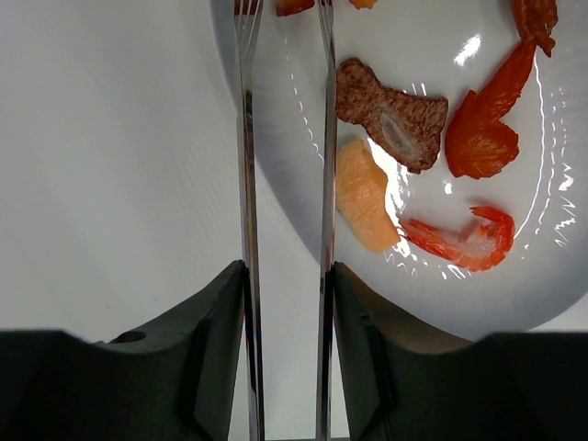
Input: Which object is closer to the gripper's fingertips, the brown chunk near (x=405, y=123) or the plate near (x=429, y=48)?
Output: The brown chunk.
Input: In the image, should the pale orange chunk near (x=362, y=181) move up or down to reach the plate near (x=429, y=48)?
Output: Up.
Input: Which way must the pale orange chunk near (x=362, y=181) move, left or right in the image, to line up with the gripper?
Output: Left.
